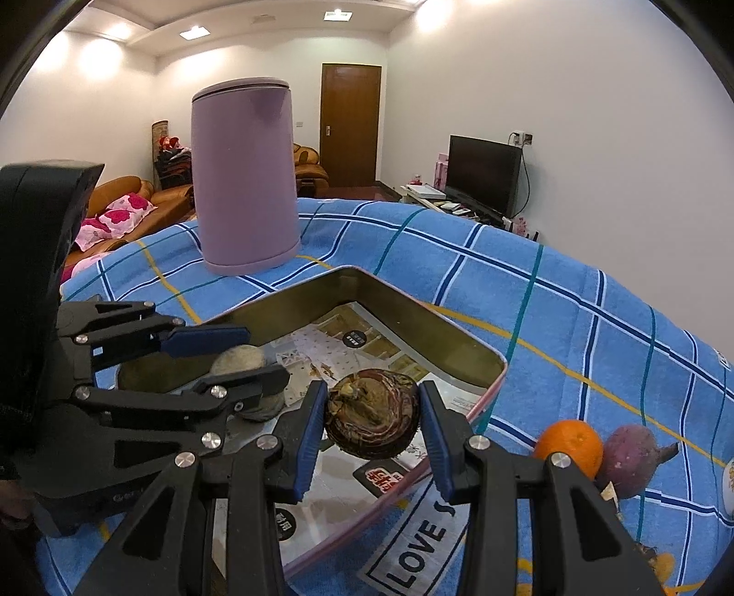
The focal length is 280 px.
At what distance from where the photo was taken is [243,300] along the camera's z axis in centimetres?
26.1

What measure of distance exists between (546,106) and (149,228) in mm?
2956

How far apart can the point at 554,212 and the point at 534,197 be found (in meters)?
0.183

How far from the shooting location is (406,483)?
3.83 inches

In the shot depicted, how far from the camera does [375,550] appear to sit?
0.337 feet

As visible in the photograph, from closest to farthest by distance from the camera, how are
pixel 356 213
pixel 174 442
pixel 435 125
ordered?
pixel 174 442, pixel 356 213, pixel 435 125

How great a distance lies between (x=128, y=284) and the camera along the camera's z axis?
270 mm

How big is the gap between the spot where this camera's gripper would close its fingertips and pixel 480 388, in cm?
8.7

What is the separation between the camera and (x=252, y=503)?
0.053 metres

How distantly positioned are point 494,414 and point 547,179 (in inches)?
62.75

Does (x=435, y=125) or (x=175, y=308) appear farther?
(x=435, y=125)

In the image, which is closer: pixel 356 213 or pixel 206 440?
pixel 206 440

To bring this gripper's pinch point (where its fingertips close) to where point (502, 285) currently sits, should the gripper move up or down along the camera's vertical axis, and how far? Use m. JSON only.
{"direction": "up", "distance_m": 0.066}

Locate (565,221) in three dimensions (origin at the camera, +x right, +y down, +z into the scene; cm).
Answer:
(102.6, -49.7, 116.0)

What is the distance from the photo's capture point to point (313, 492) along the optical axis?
12.6 centimetres

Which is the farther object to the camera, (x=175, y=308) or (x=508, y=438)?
(x=175, y=308)

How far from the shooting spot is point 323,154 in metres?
3.631

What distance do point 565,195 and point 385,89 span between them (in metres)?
3.493

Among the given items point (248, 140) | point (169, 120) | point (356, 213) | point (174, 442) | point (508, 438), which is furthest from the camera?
point (169, 120)

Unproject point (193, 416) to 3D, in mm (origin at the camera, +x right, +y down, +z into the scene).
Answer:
(-68, 39, 88)

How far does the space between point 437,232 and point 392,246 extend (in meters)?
0.054

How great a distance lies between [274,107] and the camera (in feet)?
0.723

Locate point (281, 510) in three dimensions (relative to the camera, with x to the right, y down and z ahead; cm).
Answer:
(-4.6, 10.1, 11.5)

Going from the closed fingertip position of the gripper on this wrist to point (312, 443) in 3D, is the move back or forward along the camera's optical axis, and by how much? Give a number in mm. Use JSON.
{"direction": "back", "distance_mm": 43}

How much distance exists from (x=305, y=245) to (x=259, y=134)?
171mm

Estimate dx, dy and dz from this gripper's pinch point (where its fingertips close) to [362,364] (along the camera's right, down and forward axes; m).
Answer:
(-0.007, -0.001, 0.075)

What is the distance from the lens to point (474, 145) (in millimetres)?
1563
